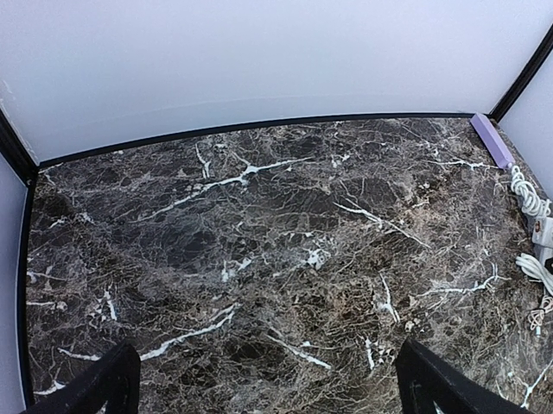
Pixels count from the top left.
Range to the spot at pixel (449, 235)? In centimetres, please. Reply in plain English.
The spot at pixel (449, 235) sits 42.7 cm from the camera.

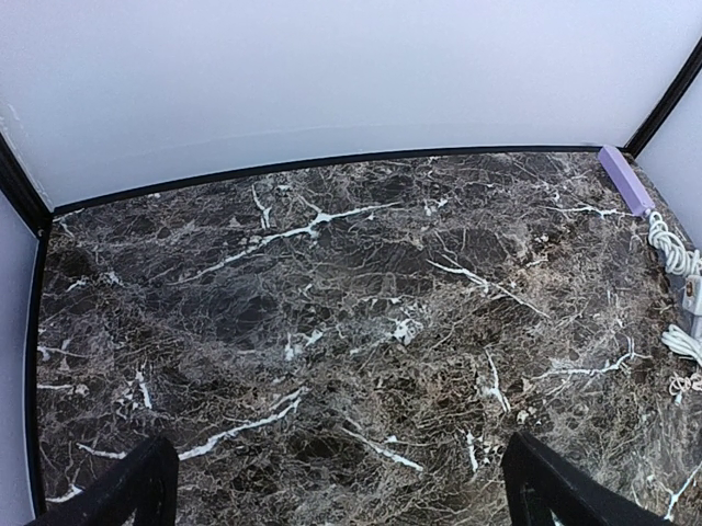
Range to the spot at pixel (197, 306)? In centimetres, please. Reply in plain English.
The spot at pixel (197, 306) sits 36.5 cm from the camera.

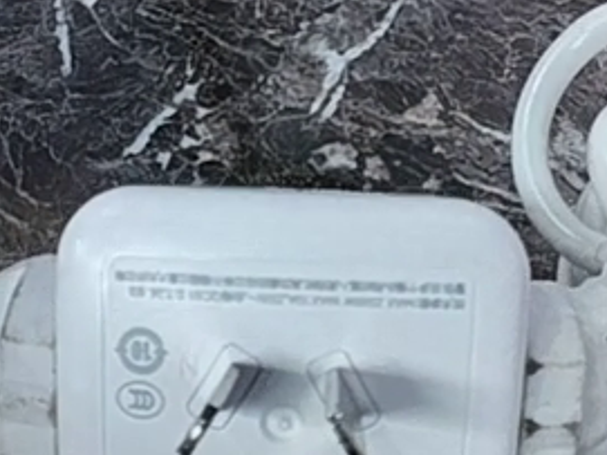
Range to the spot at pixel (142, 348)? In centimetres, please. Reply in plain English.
The spot at pixel (142, 348) sits 8.6 cm from the camera.

